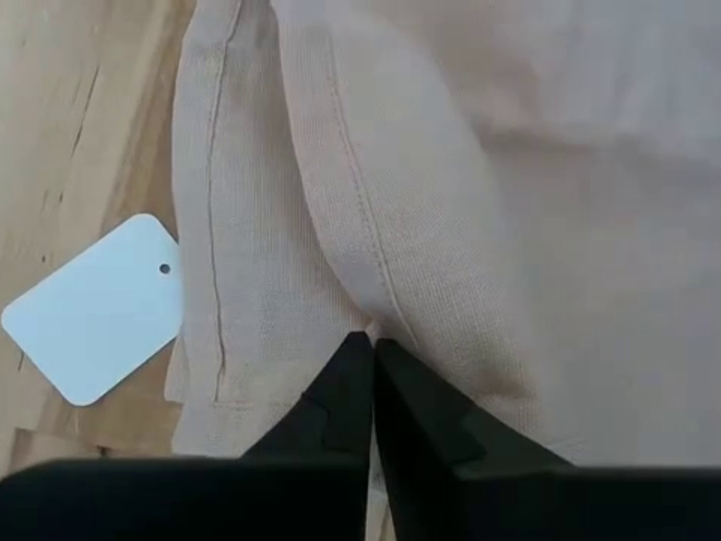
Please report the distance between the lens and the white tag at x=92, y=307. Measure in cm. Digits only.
13.3
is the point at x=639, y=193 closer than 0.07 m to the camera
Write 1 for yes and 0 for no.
0
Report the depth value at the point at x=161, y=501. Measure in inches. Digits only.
1.3
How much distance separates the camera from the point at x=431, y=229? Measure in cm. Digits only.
10.9
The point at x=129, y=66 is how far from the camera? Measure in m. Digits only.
0.143
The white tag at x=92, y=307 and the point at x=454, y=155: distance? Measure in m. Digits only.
0.108
